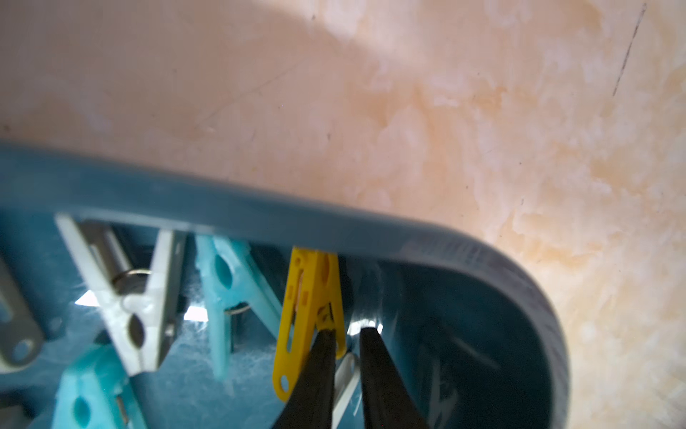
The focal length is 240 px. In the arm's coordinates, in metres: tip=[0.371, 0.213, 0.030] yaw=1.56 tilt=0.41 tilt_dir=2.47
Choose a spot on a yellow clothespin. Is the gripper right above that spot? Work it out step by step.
Yellow clothespin: at (308, 315)
Spot straight below the gripper: (338, 332)
Error right in the picture ≈ -0.015 m
Error up in the picture ≈ 0.022 m
Picture right, in the arm's axes = (cos(yaw), sin(yaw)) = (cos(1.56), sin(1.56)) = (0.011, 1.000)
Picture up, in the arm's axes = (-sin(yaw), cos(yaw)) = (-1.000, 0.011)
Move = error right × picture right + error up × picture up = -0.015 × (0.011, 1.000) + 0.022 × (-1.000, 0.011) = (-0.022, -0.015) m
Target = tip + move = (0.371, 0.213) + (-0.022, -0.015) = (0.349, 0.198) m
Length of the move = √((-0.022)² + (-0.015)²) = 0.027 m
Lined up (within 0.02 m)? 0.027 ≥ 0.02, so no
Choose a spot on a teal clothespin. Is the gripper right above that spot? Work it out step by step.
Teal clothespin: at (229, 293)
Spot straight below the gripper: (338, 332)
Error right in the picture ≈ -0.040 m
Error up in the picture ≈ 0.026 m
Picture right, in the arm's axes = (cos(yaw), sin(yaw)) = (cos(1.56), sin(1.56)) = (0.011, 1.000)
Picture up, in the arm's axes = (-sin(yaw), cos(yaw)) = (-1.000, 0.011)
Move = error right × picture right + error up × picture up = -0.040 × (0.011, 1.000) + 0.026 × (-1.000, 0.011) = (-0.026, -0.040) m
Target = tip + move = (0.371, 0.213) + (-0.026, -0.040) = (0.345, 0.173) m
Length of the move = √((-0.026)² + (-0.040)²) = 0.048 m
Lined up (within 0.02 m)? 0.048 ≥ 0.02, so no
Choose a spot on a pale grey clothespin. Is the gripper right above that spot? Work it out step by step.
Pale grey clothespin: at (126, 297)
Spot straight below the gripper: (338, 332)
Error right in the picture ≈ -0.070 m
Error up in the picture ≈ 0.027 m
Picture right, in the arm's axes = (cos(yaw), sin(yaw)) = (cos(1.56), sin(1.56)) = (0.011, 1.000)
Picture up, in the arm's axes = (-sin(yaw), cos(yaw)) = (-1.000, 0.011)
Move = error right × picture right + error up × picture up = -0.070 × (0.011, 1.000) + 0.027 × (-1.000, 0.011) = (-0.028, -0.070) m
Target = tip + move = (0.371, 0.213) + (-0.028, -0.070) = (0.343, 0.143) m
Length of the move = √((-0.028)² + (-0.070)²) = 0.075 m
Lined up (within 0.02 m)? 0.075 ≥ 0.02, so no
